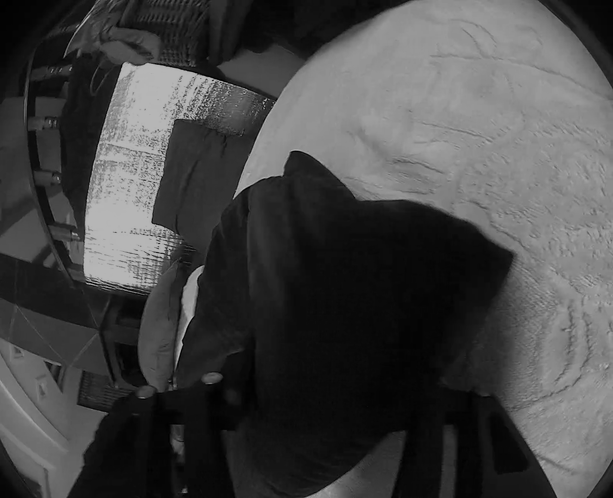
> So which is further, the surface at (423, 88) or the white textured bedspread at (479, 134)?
Looks like the surface at (423, 88).
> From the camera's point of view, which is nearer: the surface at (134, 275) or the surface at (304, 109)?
I'd say the surface at (304, 109).
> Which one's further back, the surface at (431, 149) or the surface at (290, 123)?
The surface at (290, 123) is the farther one.
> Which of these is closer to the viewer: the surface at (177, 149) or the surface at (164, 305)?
Pretty sure it's the surface at (164, 305).
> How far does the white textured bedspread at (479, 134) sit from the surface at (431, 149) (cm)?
The distance is about 2.7 centimeters.
